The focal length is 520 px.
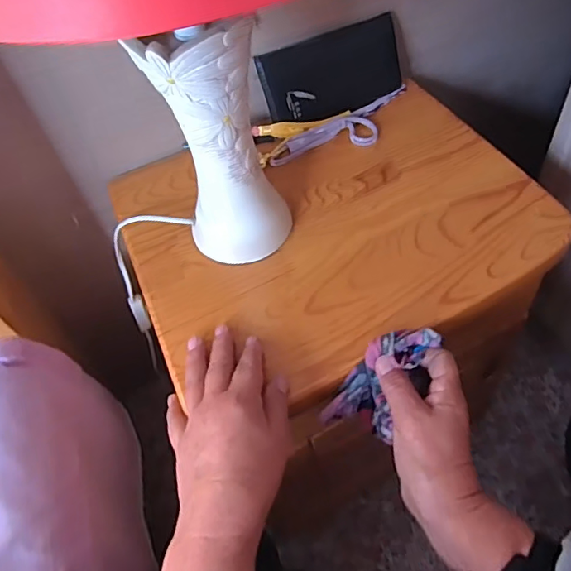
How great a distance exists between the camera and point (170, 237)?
547 mm

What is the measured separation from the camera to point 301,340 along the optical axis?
46.8cm

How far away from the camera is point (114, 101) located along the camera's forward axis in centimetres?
60.6

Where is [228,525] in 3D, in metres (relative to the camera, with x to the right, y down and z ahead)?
(-0.032, 0.142, 0.351)

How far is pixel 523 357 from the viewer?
3.127 ft

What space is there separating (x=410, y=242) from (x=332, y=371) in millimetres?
154

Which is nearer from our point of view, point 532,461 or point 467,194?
point 467,194

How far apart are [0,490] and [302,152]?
1.412ft

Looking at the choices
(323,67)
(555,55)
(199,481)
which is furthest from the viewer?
(555,55)

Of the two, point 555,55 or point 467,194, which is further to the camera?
point 555,55

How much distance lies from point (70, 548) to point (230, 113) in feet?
1.286

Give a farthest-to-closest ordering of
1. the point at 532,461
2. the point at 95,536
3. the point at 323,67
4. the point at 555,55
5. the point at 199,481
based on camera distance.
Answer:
1. the point at 532,461
2. the point at 555,55
3. the point at 323,67
4. the point at 95,536
5. the point at 199,481

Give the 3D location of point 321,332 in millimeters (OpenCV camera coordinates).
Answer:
(35, 35, 469)

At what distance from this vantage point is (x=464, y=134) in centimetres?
57.8

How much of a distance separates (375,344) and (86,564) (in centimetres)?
31.1

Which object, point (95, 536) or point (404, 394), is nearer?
point (404, 394)

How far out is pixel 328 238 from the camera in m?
0.522

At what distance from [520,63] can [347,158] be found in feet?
1.260

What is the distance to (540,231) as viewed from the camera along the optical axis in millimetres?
499

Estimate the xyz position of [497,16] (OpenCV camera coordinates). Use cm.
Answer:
(32.2, -40.6, 69.8)

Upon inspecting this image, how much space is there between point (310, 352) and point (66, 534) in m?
0.261

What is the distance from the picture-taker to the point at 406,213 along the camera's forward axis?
0.528 meters

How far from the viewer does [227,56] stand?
34.1 cm
